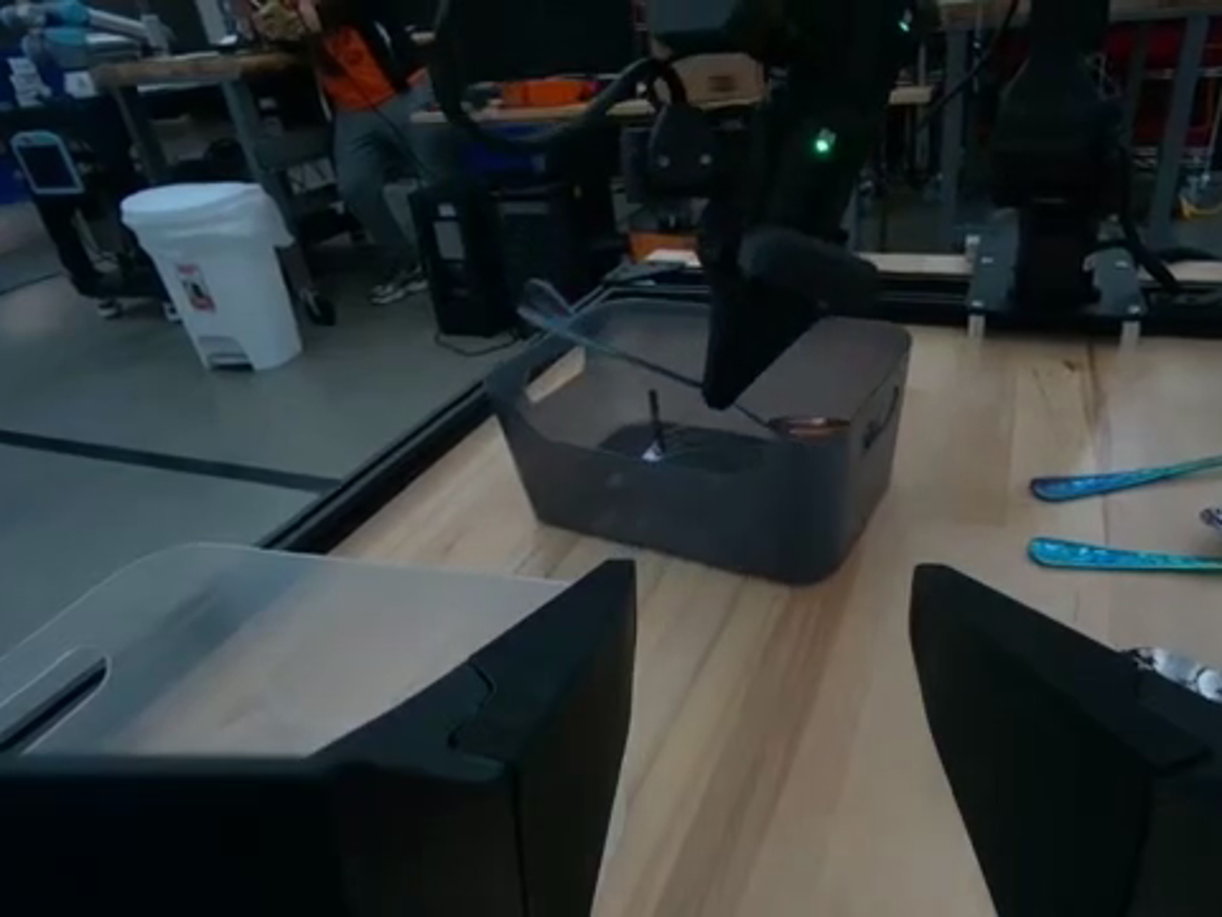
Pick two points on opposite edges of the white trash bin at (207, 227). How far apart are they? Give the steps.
Real size: about 44.5 cm
Edge pixels: (171, 300), (286, 235)
Apparent size = sqrt((286 - 171)^2 + (300 - 235)^2) = 132 px
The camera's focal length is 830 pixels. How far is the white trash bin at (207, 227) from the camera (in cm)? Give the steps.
Distance = focal length * real size / apparent size = 830 * 44.5 / 132 = 279.8 cm
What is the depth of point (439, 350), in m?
2.918
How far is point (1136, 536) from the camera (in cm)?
39.4
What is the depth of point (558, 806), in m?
0.069
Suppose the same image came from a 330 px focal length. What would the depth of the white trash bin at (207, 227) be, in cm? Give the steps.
Distance = focal length * real size / apparent size = 330 * 44.5 / 132 = 111.2 cm
